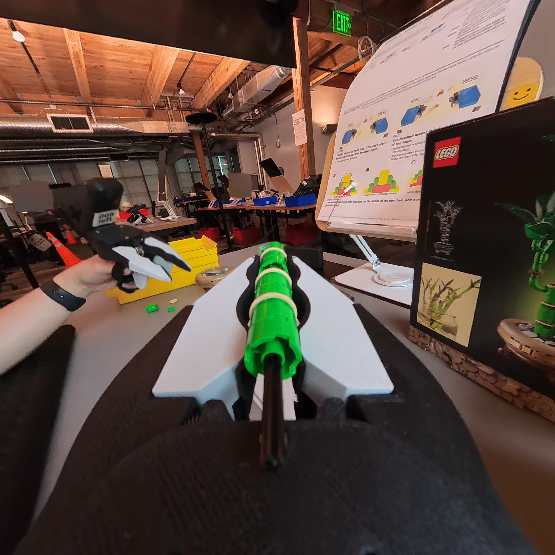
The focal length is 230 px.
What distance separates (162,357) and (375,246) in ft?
11.45

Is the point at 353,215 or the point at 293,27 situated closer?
the point at 353,215

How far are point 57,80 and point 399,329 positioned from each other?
723.0cm

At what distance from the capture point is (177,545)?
1.48 inches

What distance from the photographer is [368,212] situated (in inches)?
17.13

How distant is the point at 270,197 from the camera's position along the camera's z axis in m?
3.22

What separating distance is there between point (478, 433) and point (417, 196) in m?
0.31

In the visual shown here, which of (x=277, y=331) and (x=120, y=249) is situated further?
(x=120, y=249)

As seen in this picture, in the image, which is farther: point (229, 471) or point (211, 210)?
point (211, 210)

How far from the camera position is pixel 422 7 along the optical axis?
3784mm

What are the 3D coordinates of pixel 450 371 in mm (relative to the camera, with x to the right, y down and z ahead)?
(205, 111, 276)

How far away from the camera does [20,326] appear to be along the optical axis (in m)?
0.36

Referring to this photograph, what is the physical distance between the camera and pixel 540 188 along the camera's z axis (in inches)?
7.13

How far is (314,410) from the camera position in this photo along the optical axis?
0.818ft

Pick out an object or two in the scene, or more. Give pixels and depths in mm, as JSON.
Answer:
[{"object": "dark axle", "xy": [271, 420], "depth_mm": 51}, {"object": "green bamboo stalk", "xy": [273, 330], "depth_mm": 67}]

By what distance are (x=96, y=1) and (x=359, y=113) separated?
3106 millimetres

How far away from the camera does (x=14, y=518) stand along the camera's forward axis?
0.593ft

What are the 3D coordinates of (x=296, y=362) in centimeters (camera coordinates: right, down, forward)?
(0.6, 2.6, 7.0)
